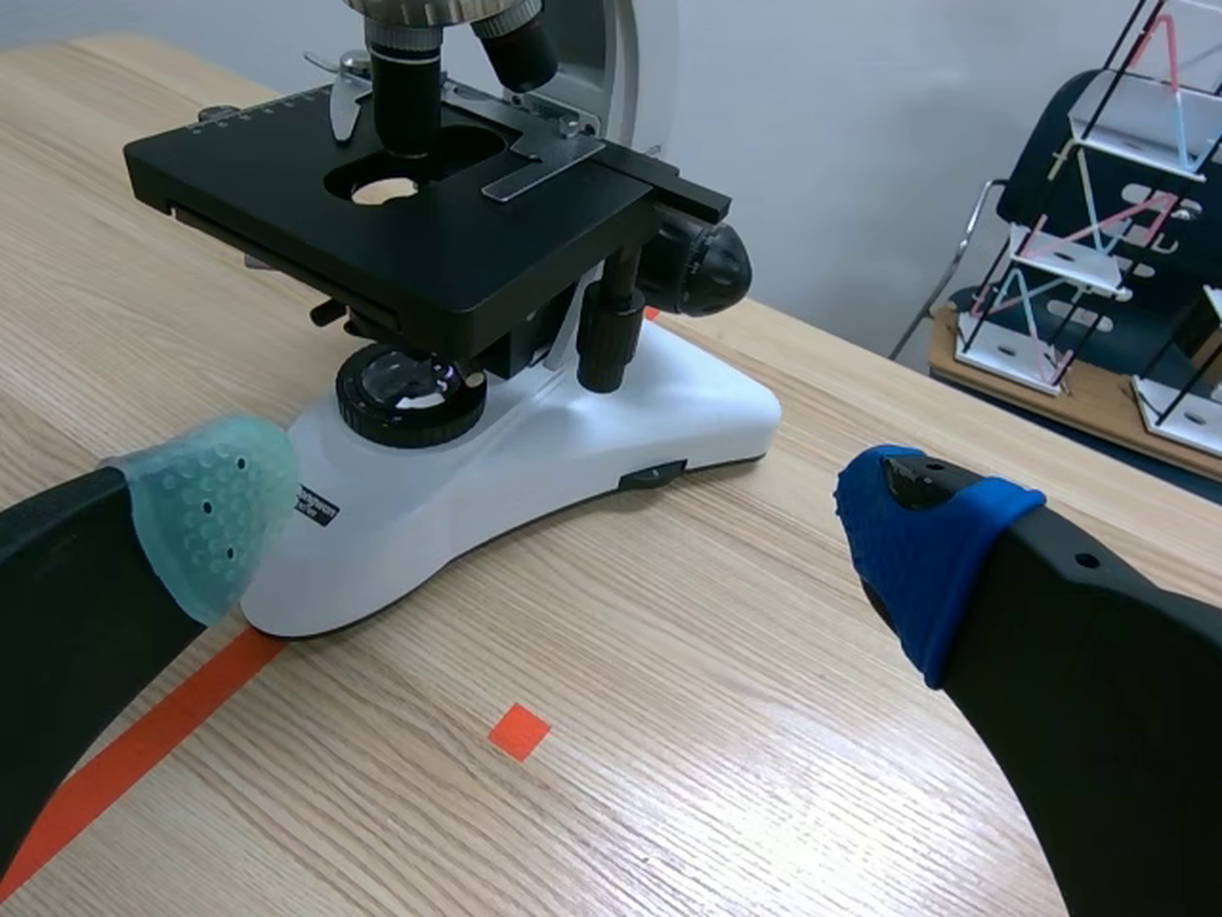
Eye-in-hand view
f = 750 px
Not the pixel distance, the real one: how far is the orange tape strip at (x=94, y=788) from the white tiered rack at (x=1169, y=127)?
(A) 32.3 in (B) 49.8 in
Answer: (B) 49.8 in
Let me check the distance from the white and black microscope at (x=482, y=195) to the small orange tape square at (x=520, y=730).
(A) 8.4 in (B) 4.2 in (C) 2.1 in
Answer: (A) 8.4 in
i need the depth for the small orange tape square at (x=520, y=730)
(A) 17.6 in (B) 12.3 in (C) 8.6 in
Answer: (B) 12.3 in
